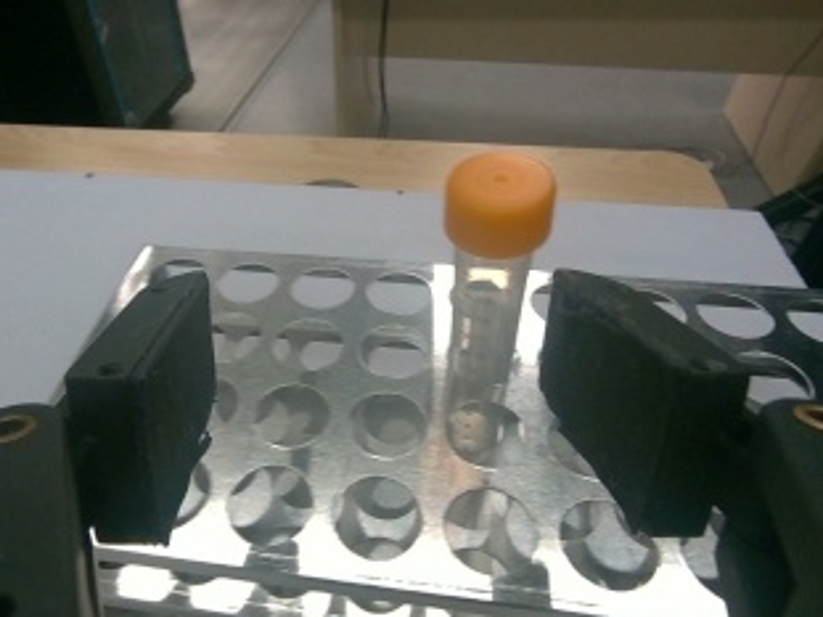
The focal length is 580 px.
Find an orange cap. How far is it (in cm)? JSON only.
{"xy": [501, 194], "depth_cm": 10.7}
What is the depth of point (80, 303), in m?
0.285
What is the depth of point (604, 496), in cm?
12.3
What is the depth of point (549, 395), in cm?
10.2
